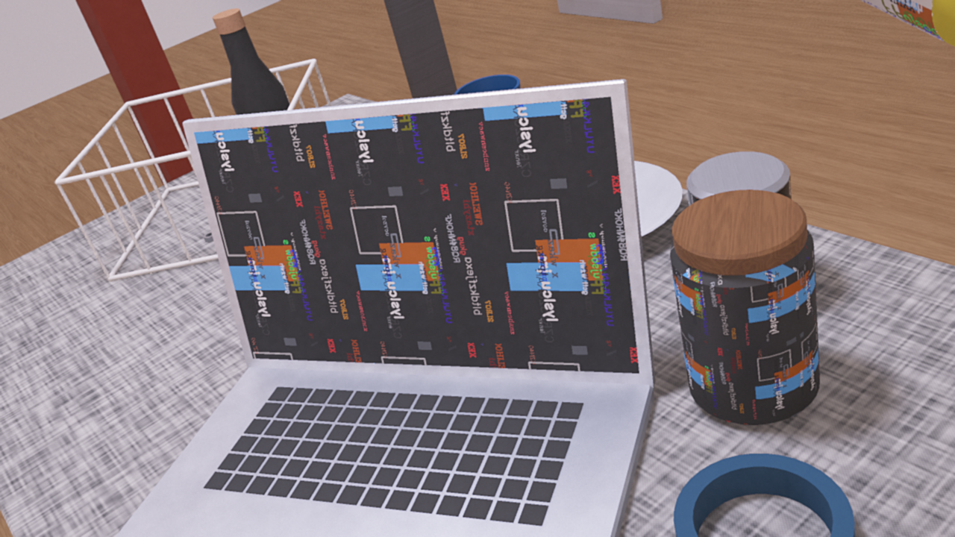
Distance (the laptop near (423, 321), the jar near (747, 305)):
0.255 m
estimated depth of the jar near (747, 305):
0.542 m
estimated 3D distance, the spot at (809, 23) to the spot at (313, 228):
2.749 m
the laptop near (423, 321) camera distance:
0.693 m
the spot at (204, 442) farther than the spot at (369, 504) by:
0.100 m
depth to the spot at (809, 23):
3.019 m
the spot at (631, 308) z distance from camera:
0.624 m
